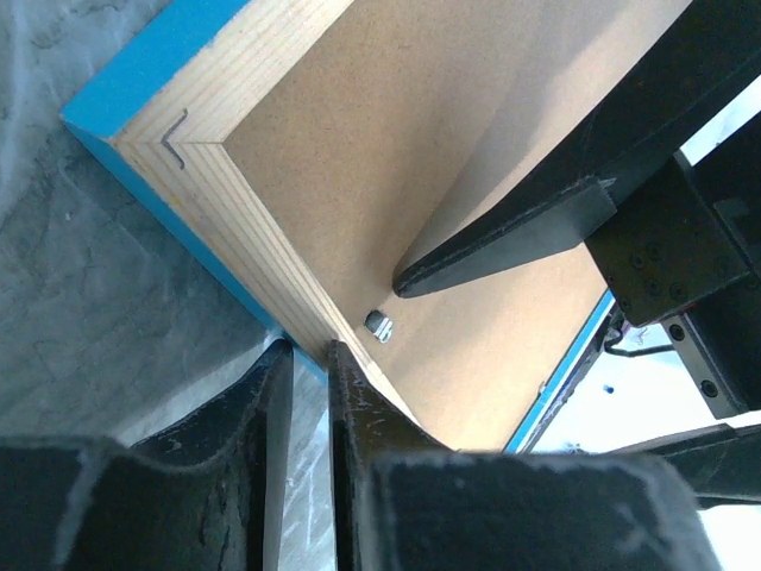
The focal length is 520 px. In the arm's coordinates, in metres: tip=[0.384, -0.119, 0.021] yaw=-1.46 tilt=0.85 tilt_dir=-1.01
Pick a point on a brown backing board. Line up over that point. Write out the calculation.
Brown backing board: at (351, 148)
Going straight down, the gripper lands at: (282, 331)
Error right in the image ≈ 0.017 m
Error up in the image ≈ 0.054 m
Image right, in the arm's axes = (cos(yaw), sin(yaw)) = (cos(-1.46), sin(-1.46)) = (0.111, -0.994)
Image up, in the arm's axes = (-sin(yaw), cos(yaw)) = (0.994, 0.111)
Move = error right · image right + error up · image up = 0.017 · (0.111, -0.994) + 0.054 · (0.994, 0.111) = (0.056, -0.011) m
Target = tip + move = (0.384, -0.119) + (0.056, -0.011) = (0.440, -0.130) m
Length of the move = √(0.056² + (-0.011)²) = 0.057 m
Lined up to begin with (within 0.02 m)? 0.057 ≥ 0.02, so no
